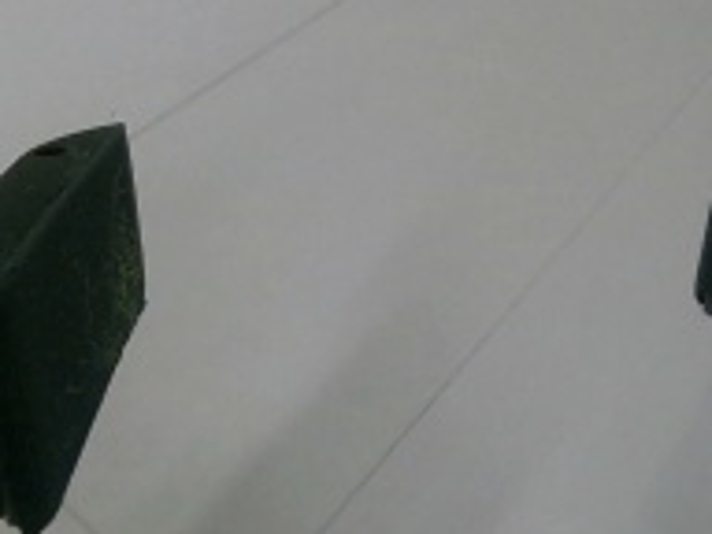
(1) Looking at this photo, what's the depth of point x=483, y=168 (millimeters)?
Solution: It's 193 mm away.
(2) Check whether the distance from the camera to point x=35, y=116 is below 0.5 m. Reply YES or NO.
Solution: YES.
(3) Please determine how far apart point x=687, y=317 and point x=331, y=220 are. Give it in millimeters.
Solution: Best guess: 81 mm.
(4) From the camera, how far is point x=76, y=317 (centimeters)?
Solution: The camera is 9.0 cm from point x=76, y=317.
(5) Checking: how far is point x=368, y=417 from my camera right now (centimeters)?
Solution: 15.1 cm, roughly.
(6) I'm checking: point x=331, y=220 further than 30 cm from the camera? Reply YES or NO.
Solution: NO.
